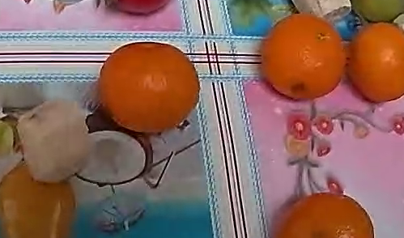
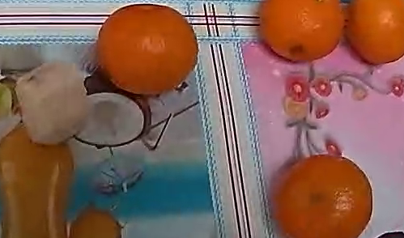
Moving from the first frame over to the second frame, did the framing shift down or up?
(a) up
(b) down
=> (b)
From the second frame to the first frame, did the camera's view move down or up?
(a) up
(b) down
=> (a)
